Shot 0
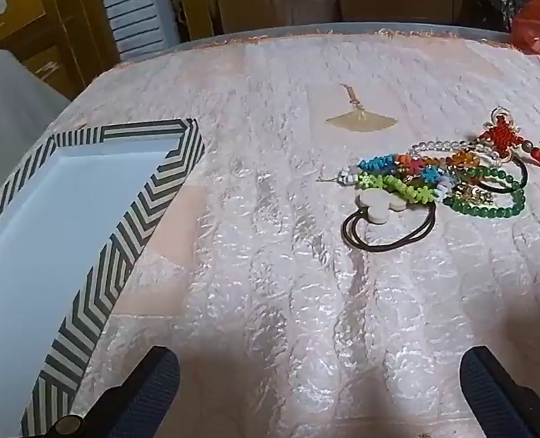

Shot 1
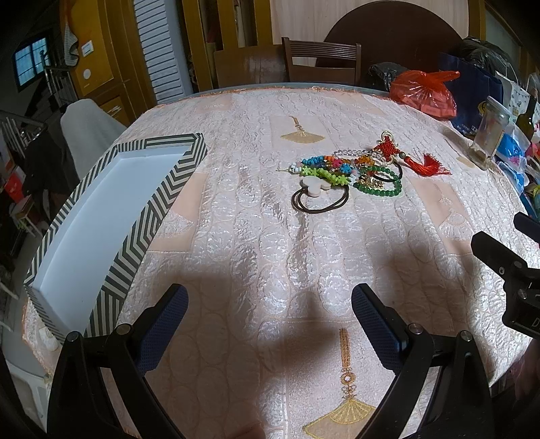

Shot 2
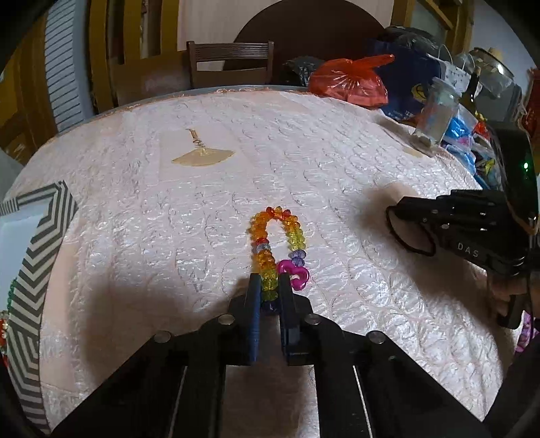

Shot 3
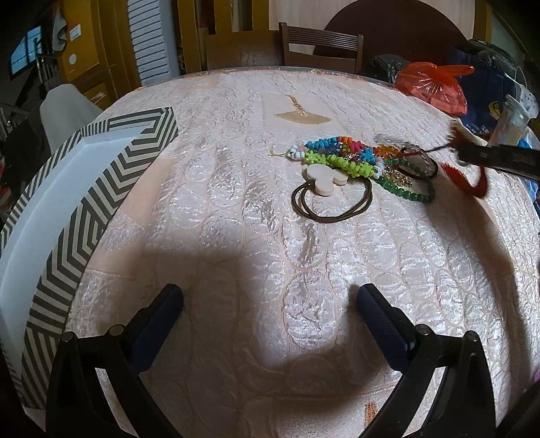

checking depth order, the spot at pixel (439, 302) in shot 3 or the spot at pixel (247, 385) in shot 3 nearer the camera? spot at pixel (247, 385) in shot 3
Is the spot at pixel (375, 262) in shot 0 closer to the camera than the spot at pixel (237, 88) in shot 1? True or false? True
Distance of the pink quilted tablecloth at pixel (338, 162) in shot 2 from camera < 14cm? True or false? False
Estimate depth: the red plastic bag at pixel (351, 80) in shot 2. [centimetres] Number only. 42.8
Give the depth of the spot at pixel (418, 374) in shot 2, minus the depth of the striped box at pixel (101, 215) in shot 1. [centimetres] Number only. -20.0
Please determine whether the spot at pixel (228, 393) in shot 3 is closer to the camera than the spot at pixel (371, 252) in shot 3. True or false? True
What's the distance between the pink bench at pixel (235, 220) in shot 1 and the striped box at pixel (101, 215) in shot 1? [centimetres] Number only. 22.5
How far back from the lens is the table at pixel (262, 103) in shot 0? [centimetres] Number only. 40.4
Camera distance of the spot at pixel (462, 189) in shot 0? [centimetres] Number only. 25.1
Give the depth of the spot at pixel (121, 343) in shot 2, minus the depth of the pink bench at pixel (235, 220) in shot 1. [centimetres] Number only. -13.3
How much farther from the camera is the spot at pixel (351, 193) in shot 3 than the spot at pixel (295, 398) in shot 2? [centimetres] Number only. 7.4
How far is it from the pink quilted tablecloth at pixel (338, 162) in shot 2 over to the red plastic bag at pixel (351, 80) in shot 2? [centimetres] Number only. 38.7
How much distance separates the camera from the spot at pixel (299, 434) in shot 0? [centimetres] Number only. 15.6
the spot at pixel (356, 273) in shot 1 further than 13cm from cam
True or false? True
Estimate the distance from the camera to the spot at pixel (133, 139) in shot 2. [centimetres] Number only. 24.7
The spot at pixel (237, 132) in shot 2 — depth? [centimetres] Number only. 26.9
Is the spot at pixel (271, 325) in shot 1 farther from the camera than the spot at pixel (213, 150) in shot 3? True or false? False
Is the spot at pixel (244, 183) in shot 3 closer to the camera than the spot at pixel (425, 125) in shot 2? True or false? True
